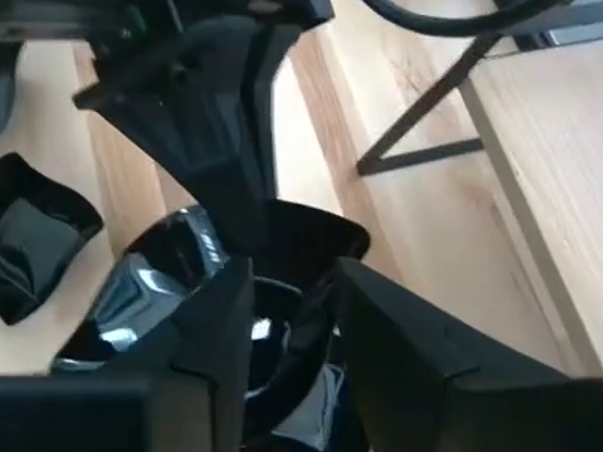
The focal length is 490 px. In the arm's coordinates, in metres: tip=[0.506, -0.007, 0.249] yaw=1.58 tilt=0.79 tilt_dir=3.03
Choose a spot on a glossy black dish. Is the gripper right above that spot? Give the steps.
Glossy black dish: pixel (0, 248)
Going straight down, the gripper lands at: (260, 316)
Offset right in the image ~ -0.147 m
Offset up in the image ~ 0.068 m
Image right, in the arm's axes = (cos(yaw), sin(yaw)) = (cos(1.58), sin(1.58)) = (-0.009, 1.000)
Image up, in the arm's axes = (-sin(yaw), cos(yaw)) = (-1.000, -0.009)
Move = offset right * image right + offset up * image up = -0.147 * (-0.009, 1.000) + 0.068 * (-1.000, -0.009) = (-0.067, -0.148) m
New position = tip + move = (0.506, -0.007) + (-0.067, -0.148) = (0.439, -0.155) m
Length of the move = sqrt((-0.067)**2 + (-0.148)**2) = 0.162 m
Lined up (within 0.02 m)? 0.162 >= 0.02, so no
